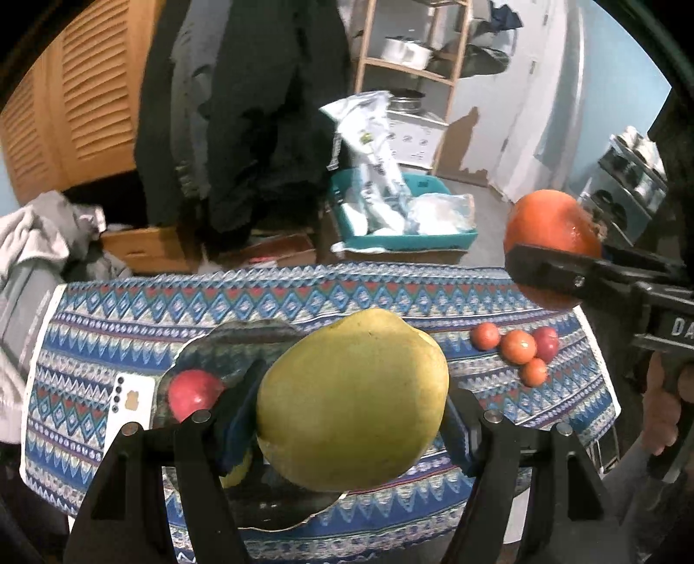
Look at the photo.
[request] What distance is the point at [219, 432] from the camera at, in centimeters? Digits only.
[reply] 6.6
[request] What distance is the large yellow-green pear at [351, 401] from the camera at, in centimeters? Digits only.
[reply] 6.6
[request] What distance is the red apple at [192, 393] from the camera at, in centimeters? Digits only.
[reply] 23.3
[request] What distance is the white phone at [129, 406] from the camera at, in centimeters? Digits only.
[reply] 24.0
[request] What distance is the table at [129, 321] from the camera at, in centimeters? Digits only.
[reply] 30.7
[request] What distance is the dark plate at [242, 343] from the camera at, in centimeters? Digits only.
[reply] 31.9
